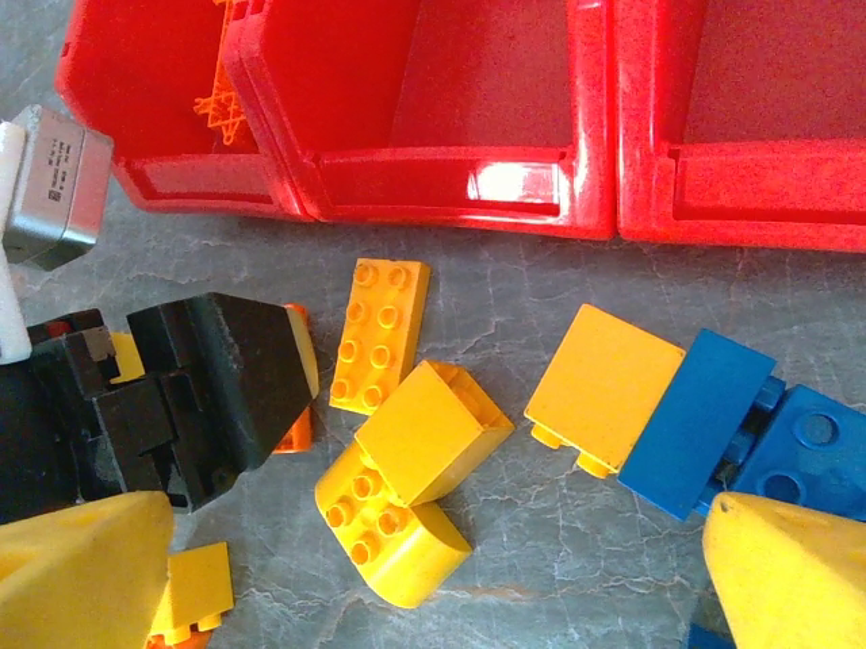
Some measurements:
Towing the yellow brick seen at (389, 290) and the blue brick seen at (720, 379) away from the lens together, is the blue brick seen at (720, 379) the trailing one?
yes
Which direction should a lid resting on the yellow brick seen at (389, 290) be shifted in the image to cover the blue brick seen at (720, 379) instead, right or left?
right
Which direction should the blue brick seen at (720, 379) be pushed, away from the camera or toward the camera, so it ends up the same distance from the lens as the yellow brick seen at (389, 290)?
away from the camera
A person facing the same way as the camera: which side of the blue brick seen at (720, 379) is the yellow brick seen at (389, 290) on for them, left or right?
left
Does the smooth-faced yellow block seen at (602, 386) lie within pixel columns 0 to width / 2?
no
